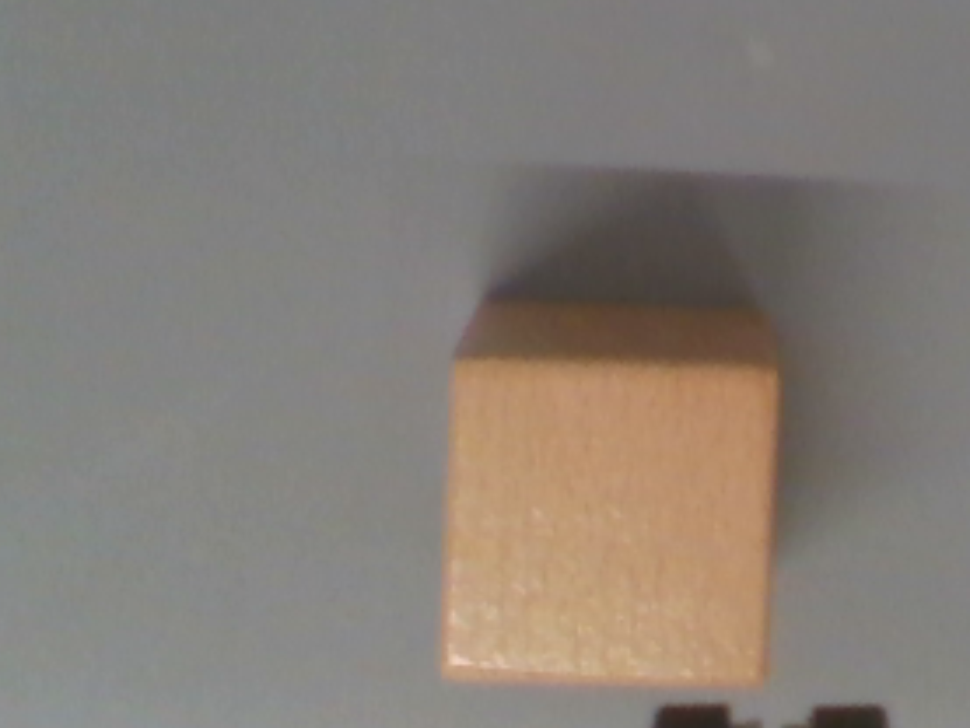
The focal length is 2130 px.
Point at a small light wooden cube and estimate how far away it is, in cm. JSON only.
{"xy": [611, 425], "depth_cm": 28.7}
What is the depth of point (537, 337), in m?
0.302
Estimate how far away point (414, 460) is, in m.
0.327
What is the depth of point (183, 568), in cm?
32.6
